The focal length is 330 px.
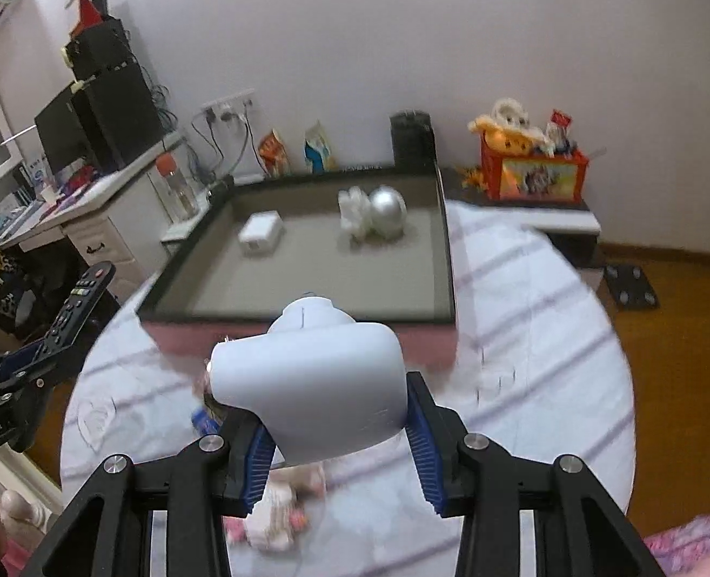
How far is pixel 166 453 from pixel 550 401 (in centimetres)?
30.0

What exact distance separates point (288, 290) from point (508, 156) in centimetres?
80.4

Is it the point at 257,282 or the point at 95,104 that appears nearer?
the point at 257,282

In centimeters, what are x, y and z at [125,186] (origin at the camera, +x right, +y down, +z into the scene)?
(-76.9, -35.1, 89.5)

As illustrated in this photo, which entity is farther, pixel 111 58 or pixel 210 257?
pixel 111 58

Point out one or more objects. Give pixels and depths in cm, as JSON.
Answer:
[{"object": "red toy box", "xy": [537, 170], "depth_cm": 83.1}, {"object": "silver ball", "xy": [388, 211], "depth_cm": 33.6}, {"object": "white box", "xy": [261, 232], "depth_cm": 37.0}, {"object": "bed sheet", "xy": [537, 338], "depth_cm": 23.9}, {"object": "remote", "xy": [72, 311], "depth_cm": 15.9}, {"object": "tray", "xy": [448, 273], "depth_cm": 23.9}]

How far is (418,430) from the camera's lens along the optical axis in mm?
90

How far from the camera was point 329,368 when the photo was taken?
8.6cm

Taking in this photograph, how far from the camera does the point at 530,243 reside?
31.9cm

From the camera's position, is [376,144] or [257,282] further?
[376,144]

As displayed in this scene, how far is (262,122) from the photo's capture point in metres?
1.099

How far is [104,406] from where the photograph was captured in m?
0.253

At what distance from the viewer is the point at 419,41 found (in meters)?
0.828

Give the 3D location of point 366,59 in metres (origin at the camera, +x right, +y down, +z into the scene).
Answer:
(0.044, -0.741, 0.897)

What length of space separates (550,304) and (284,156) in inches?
43.45

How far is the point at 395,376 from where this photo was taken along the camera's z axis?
3.55 inches

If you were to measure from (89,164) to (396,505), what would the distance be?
172.6cm

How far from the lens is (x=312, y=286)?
325 mm
